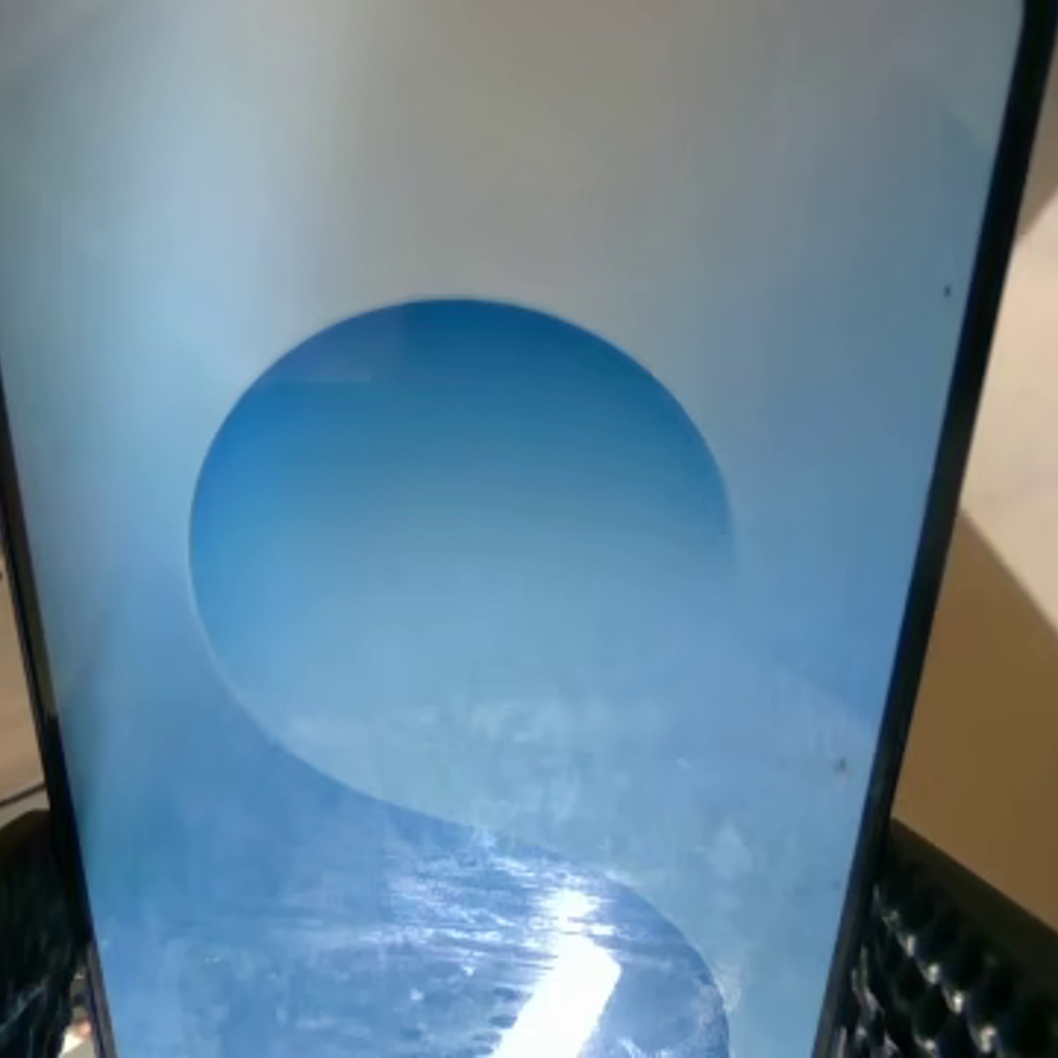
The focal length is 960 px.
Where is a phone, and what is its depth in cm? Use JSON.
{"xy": [480, 295], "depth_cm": 6.8}
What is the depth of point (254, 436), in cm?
7.3
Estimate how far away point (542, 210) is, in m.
0.066
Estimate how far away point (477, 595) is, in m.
0.077
